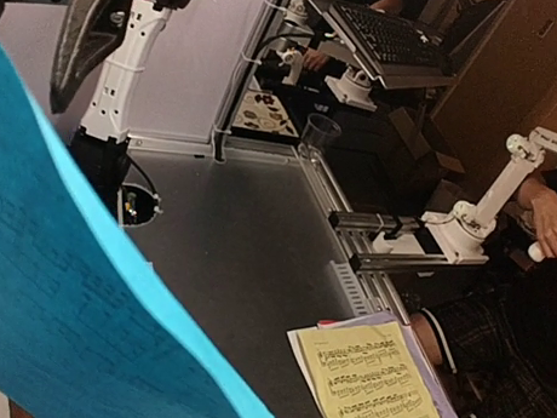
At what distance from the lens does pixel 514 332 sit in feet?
2.812

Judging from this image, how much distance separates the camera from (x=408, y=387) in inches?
23.44

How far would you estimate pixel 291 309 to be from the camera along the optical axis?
2.083 feet

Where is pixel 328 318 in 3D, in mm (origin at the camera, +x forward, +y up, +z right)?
(652, -179, 82)

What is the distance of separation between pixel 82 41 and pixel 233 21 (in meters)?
0.635

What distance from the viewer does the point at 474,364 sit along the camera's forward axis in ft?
2.798

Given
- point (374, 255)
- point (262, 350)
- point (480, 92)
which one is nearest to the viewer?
point (262, 350)

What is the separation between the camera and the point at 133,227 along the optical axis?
0.630 m

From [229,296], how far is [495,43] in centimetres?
264.6

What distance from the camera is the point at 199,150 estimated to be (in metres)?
0.840

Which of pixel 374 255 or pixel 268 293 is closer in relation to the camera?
pixel 268 293

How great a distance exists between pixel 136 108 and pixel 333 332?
565 mm

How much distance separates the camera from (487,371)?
85.9 centimetres

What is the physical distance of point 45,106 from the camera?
680 millimetres

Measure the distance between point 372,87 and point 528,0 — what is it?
1841mm

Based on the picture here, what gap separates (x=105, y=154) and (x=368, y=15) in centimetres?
47.5

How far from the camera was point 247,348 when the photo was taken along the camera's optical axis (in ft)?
1.818

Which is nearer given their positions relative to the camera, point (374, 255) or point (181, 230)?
point (181, 230)

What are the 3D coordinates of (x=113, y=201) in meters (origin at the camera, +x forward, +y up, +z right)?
(0.612, 0.015, -0.261)

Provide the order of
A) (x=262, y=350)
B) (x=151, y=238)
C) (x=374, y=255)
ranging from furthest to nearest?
1. (x=374, y=255)
2. (x=151, y=238)
3. (x=262, y=350)

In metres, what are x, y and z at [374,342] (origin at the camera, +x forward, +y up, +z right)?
(0.638, -0.220, 0.159)

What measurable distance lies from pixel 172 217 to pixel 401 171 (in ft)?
7.116

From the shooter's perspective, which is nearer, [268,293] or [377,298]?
[268,293]
